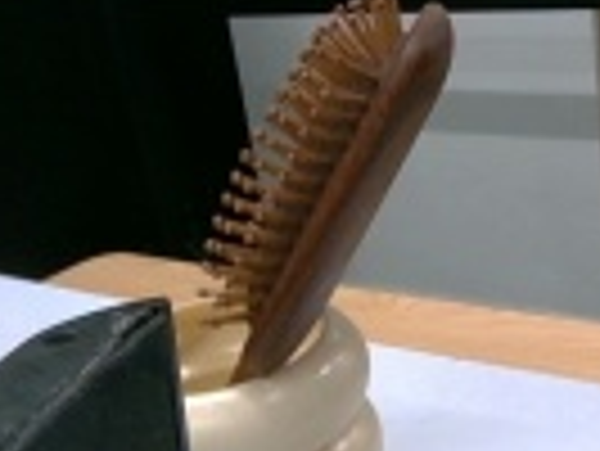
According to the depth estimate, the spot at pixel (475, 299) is 1.79 m from the camera.
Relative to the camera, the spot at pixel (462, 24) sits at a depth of 1.60 m.
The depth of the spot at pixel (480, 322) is 0.59 m.
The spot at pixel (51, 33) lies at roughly 1.73 m from the camera.
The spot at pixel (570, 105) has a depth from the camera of 1.53 m.
